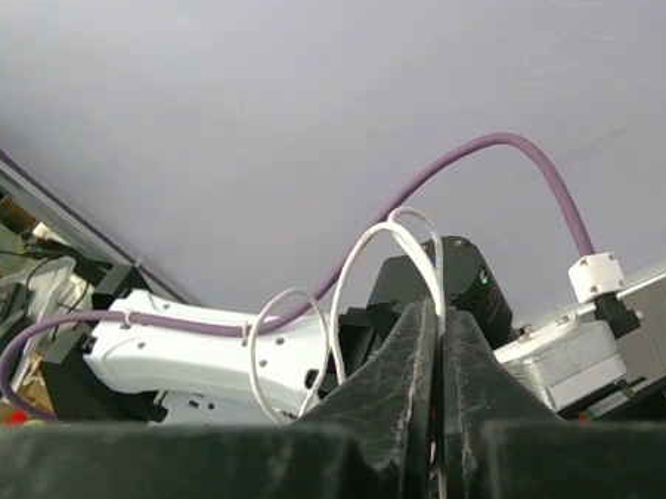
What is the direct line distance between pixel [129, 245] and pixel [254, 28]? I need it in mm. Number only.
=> 349
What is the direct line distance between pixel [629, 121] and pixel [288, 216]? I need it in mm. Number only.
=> 418
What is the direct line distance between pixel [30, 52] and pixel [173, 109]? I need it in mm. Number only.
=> 145
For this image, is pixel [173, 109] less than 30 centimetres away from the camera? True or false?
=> False.
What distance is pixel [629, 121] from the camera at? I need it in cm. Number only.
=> 66.1
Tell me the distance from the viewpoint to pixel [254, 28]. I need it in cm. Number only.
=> 66.3
